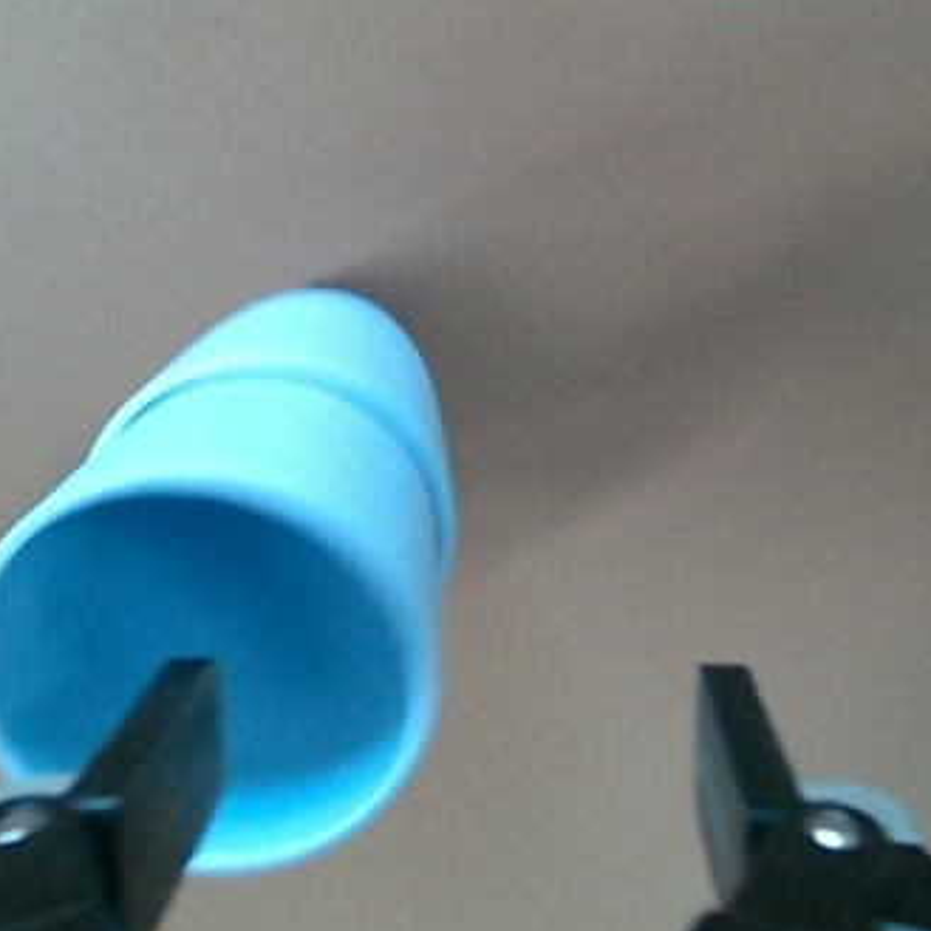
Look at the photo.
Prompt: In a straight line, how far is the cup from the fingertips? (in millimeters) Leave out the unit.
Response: 61

